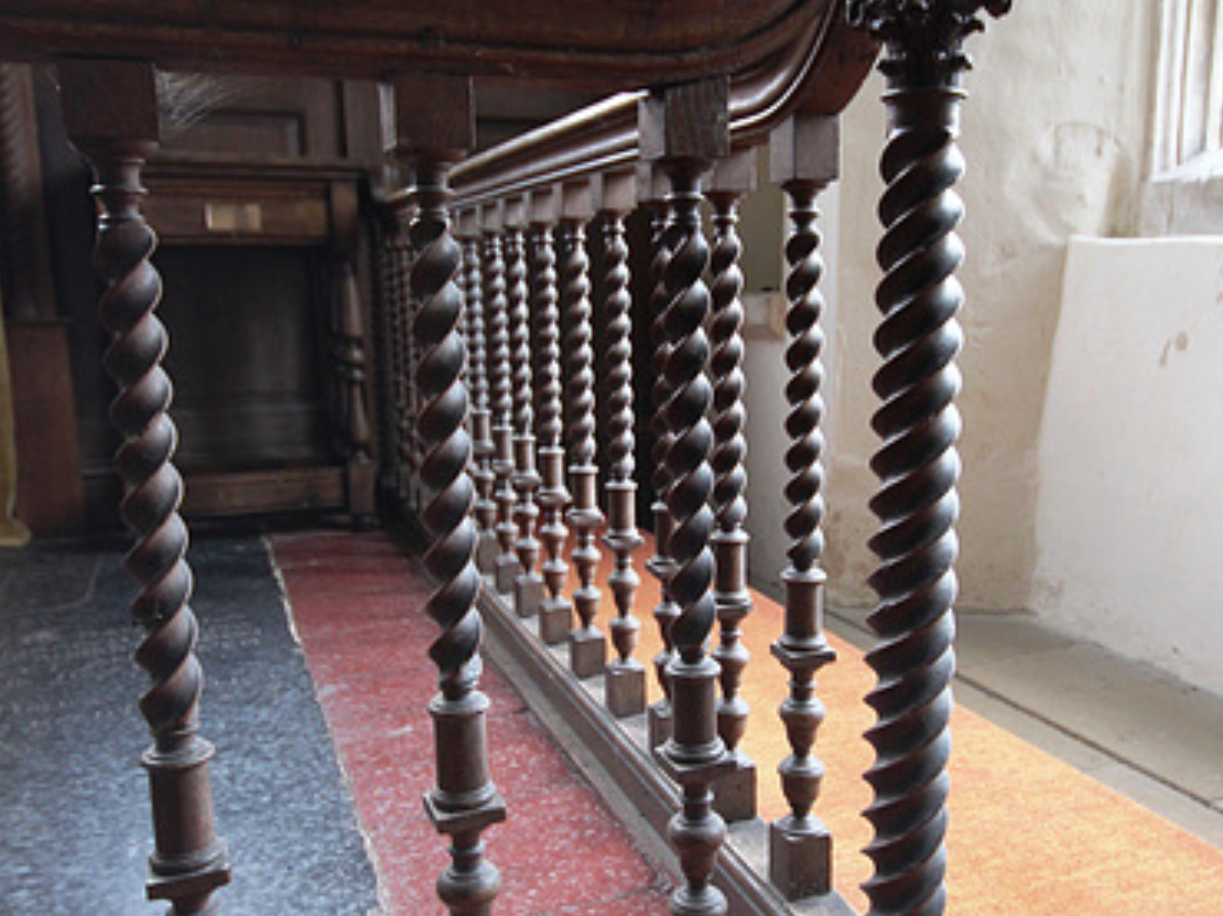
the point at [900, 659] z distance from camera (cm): 100.3
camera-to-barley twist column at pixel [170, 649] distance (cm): 79.8
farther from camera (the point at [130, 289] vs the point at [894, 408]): point at [894, 408]
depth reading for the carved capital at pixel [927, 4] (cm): 90.8
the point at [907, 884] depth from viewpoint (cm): 101.3
